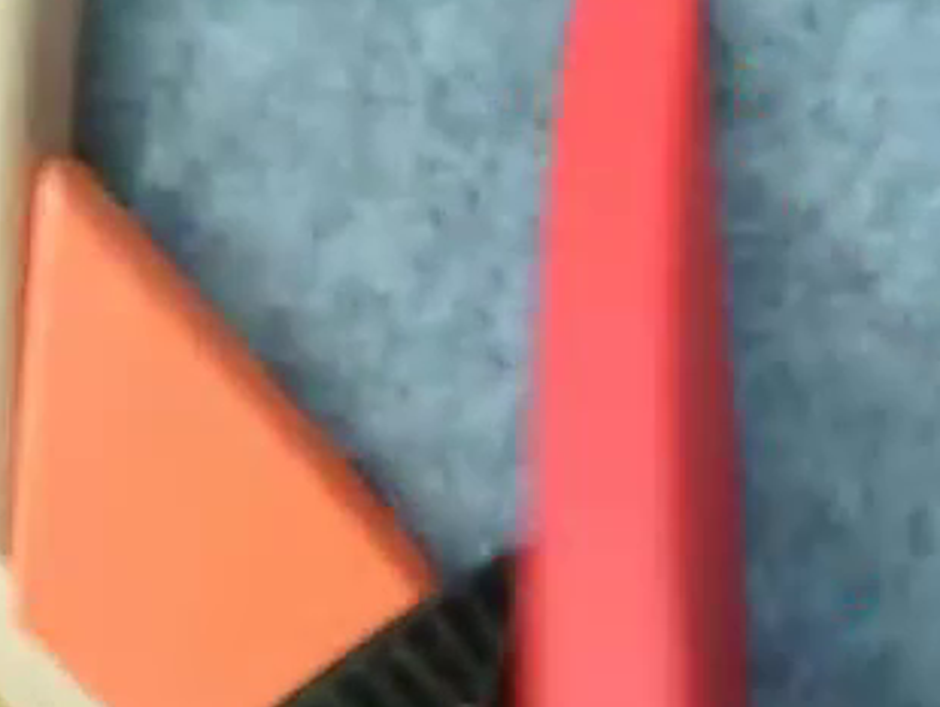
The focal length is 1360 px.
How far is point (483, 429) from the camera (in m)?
0.106
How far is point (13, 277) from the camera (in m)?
0.097
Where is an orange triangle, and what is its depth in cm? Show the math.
Pixel: (201, 553)
Edge pixels: (12, 574), (256, 361)
Span in pixels = sqrt((256 - 12)^2 + (574 - 361)^2) = 324 px
Actual span: about 2.6 cm
Distance = focal length * actual span / span in pixels = 1360 * 2.6 / 324 = 10.9 cm
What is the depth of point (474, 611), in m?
0.106
